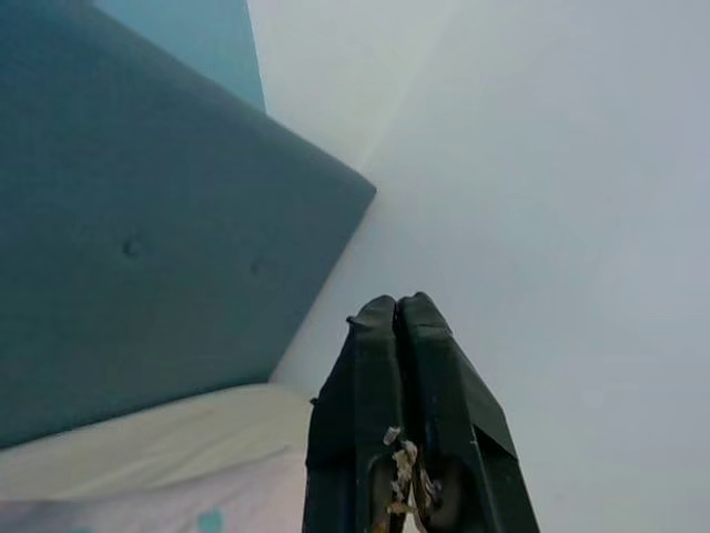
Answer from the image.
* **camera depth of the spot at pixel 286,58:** 27.6 in.
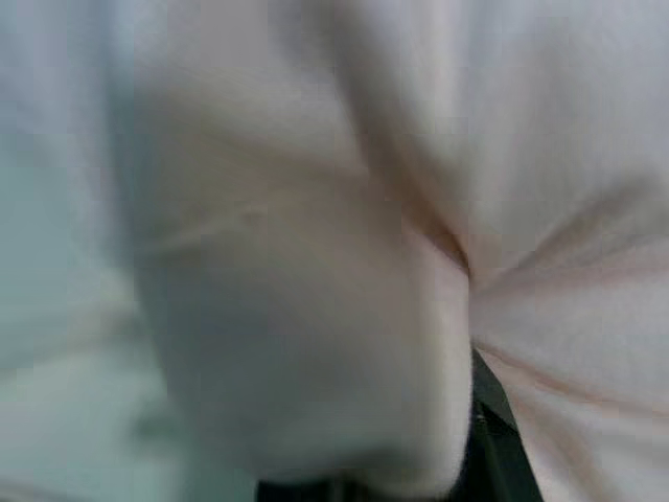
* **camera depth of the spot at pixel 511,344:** 3.6 in.
